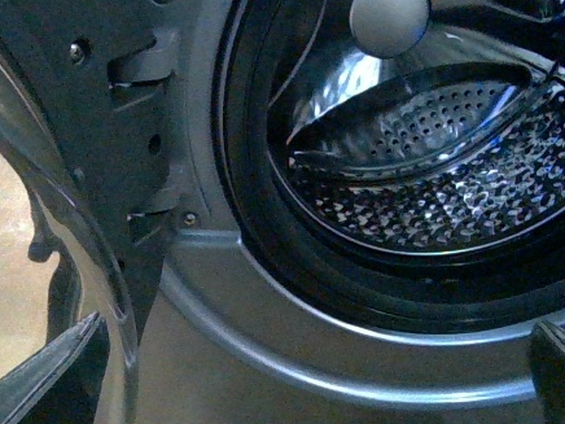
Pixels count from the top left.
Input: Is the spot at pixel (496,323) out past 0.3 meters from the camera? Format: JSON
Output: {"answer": true}
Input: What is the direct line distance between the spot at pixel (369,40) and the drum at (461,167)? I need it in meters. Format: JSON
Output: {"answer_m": 0.213}
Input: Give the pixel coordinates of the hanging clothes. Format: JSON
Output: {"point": null}
